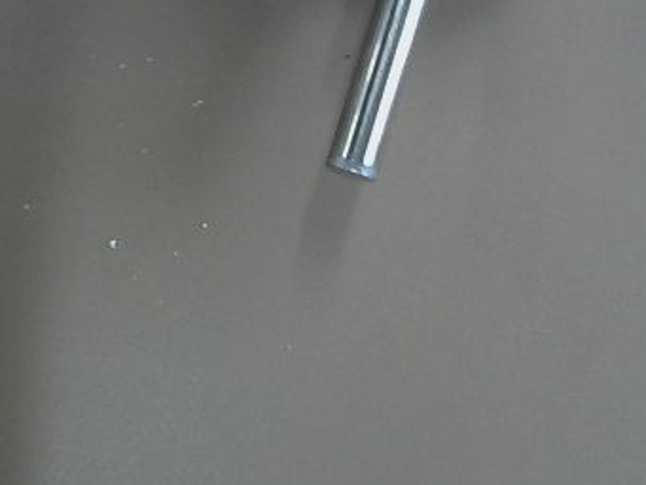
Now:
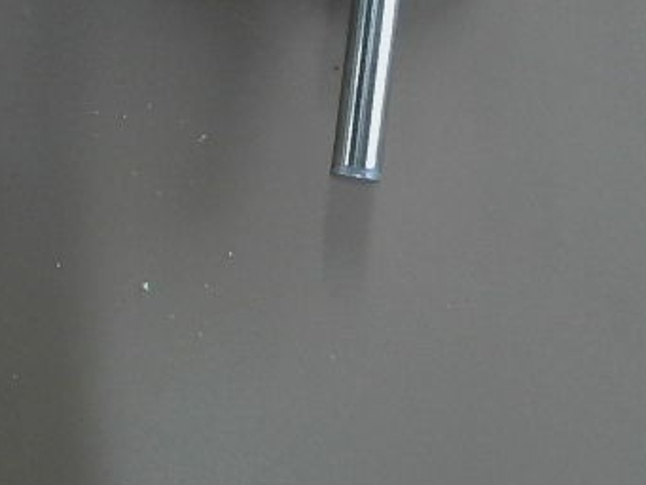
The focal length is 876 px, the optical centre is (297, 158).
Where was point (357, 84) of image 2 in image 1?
[369, 77]
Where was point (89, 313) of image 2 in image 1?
[51, 262]
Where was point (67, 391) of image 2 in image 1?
[14, 337]
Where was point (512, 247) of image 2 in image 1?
[490, 269]
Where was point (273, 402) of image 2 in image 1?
[223, 384]
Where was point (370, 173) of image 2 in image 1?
[366, 170]
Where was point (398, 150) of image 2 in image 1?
[395, 152]
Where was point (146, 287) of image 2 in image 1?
[113, 244]
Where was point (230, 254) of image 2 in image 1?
[206, 227]
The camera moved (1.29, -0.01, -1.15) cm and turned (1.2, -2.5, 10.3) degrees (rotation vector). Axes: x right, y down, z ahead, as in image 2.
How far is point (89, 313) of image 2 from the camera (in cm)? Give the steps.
In image 1: (51, 262)
Lens distortion: small
Without the rotation = (51, 262) rotated by (-1.2, 2.5, -10.3) degrees = (115, 318)
Shift in x = 115 - 89 = 26 px
Pixels from centre = 115 - 297 = -182 px
Depth = (focal length * move right - pixels from centre * move ahead) / shift = (876 * 1.29 - (-182) * (-1.15)) / 26 = (1130.04 - 209.3) / 26 = 920.74 / 26 = 35.4 cm
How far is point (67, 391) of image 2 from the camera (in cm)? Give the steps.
In image 1: (14, 337)
Lens distortion: small
Without the rotation = (14, 337) rotated by (-1.2, 2.5, -10.3) degrees = (92, 398)
Shift in x = 92 - 67 = 25 px
Pixels from centre = 92 - 297 = -205 px
Depth = (focal length * move right - pixels from centre * move ahead) / shift = (876 * 1.29 - (-205) * (-1.15)) / 25 = (1130.04 - 235.75) / 25 = 894.29 / 25 = 35.8 cm
